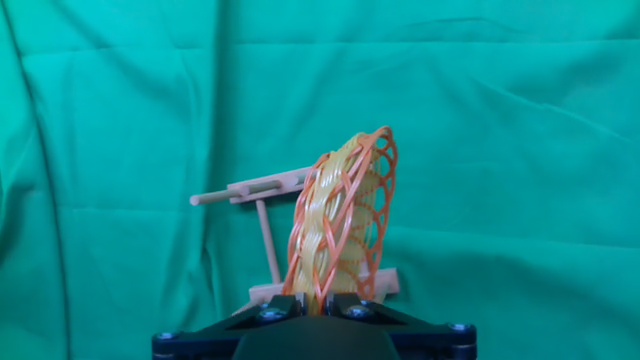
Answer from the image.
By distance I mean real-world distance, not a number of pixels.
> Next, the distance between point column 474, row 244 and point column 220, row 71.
31.4 cm
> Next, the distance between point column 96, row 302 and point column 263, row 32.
35.3 cm
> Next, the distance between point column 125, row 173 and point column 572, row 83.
45.9 cm
